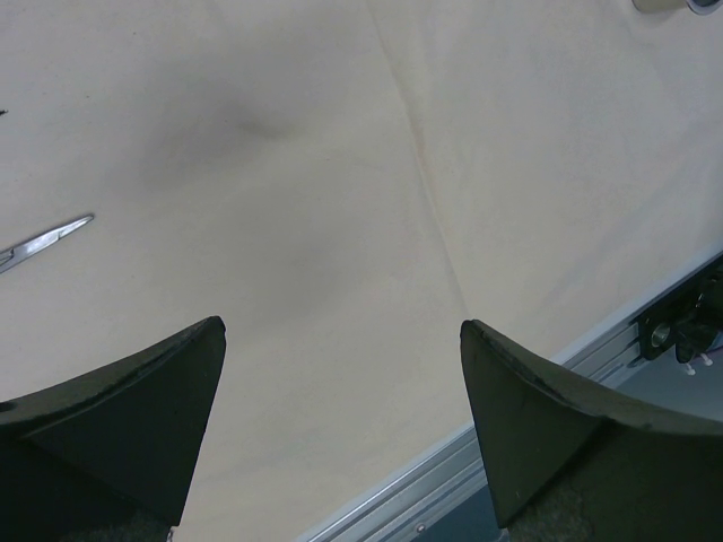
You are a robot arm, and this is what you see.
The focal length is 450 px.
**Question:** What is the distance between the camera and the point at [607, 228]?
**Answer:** Approximately 413 millimeters.

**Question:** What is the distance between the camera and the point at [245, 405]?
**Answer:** Approximately 322 millimeters.

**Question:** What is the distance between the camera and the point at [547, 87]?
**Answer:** Approximately 334 millimeters.

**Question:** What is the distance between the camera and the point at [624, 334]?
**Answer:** Approximately 485 millimeters.

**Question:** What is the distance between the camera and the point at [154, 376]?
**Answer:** Approximately 97 millimeters.

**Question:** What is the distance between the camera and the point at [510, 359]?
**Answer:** Approximately 104 millimeters.

